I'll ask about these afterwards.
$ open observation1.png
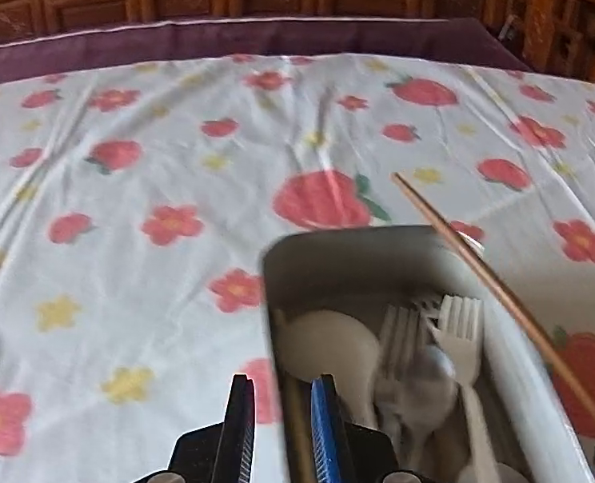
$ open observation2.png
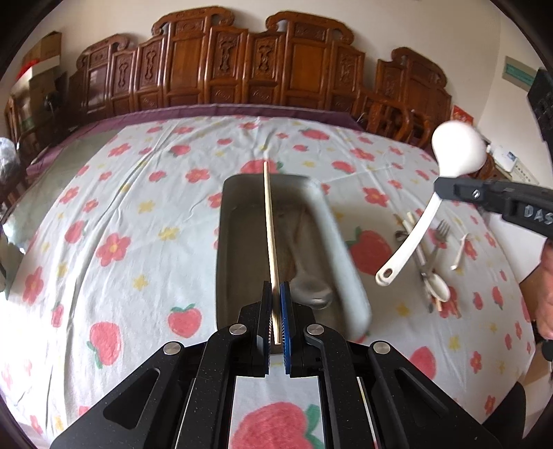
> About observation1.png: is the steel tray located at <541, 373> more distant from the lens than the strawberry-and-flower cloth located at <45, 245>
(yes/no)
no
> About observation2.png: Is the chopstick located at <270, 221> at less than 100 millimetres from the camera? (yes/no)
no
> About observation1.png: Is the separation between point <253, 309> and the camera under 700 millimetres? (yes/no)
yes
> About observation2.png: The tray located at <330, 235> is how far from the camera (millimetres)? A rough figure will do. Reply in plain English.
That's 228 millimetres.
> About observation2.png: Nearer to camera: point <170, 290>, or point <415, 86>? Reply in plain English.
Pretty sure it's point <170, 290>.
